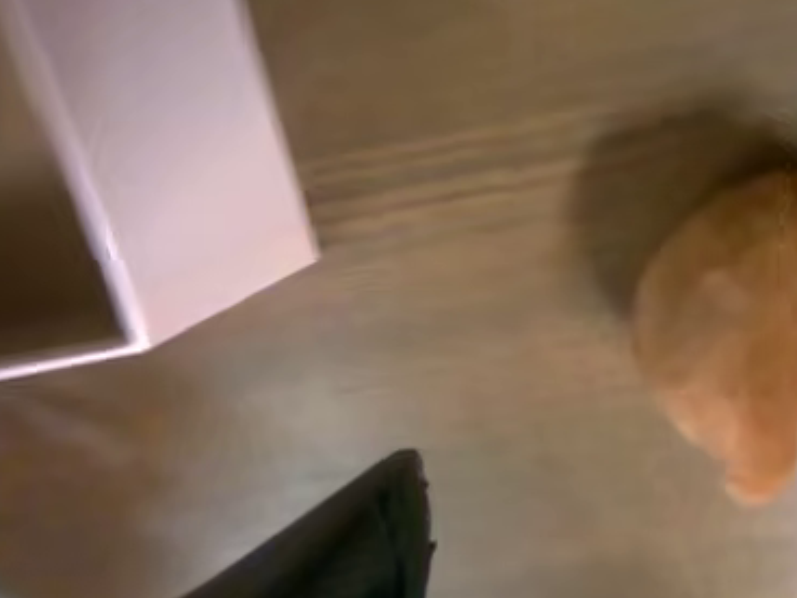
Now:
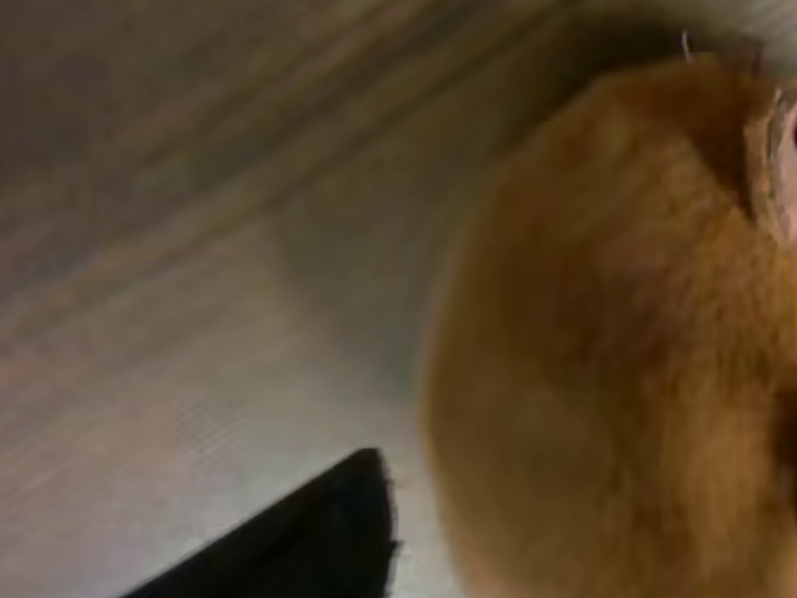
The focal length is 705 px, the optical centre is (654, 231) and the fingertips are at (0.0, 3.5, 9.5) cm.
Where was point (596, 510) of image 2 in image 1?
[741, 340]
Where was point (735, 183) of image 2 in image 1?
out of view
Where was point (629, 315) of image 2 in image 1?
[765, 271]
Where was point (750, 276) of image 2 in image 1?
out of view
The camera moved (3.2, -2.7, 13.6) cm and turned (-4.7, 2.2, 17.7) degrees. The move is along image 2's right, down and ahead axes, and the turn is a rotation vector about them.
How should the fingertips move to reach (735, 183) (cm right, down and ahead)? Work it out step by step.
Match in image 1: out of view, so can't triangulate
Depth ≈ 10.5 cm
Right of the camera = (x - centre x) · depth / focal length = (735 - 654) · 10.5 / 705 = 1.2 cm
Down from the camera = (y - centre y) · depth / focal length = (183 - 231) · 10.5 / 705 = -0.7 cm
From the fingertips = (right, down, depth) - fingertips = (1.2, -0.7, 10.5) - (0.0, 3.5, 9.5) = (1.2, -4.2, 1.0) cm
Would the fingertips close on that exact spot? no
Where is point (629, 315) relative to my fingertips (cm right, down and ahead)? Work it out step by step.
Match in image 1: (765, 271)
Lens distortion: small
With the camera's turn undone = (765, 271) rotated by (4.7, -2.2, -17.7) degrees = (736, 183)
Parallax in y = 183 - 315 = -132 px
Pixels from centre = 183 - 231 = -48 px
Depth = (focal length · move down - pixels from centre · move ahead) / parallax = (705 · (-2.7) - (-48) · 13.6) / (-132) = (-1903.5 - (-652.8)) / (-132) = -1250.7 / (-132) = 9.5 cm
Right of the camera = (x - centre x) · depth / focal length = (629 - 654) · 9.5 / 705 = -0.3 cm
Down from the camera = (y - centre y) · depth / focal length = (315 - 231) · 9.5 / 705 = 1.1 cm
From the fingertips = (right, down, depth) - fingertips = (-0.3, 1.1, 9.5) - (0.0, 3.5, 9.5) = (-0.3, -2.4, 0.0) cm
Would the fingertips close on that exact spot? no
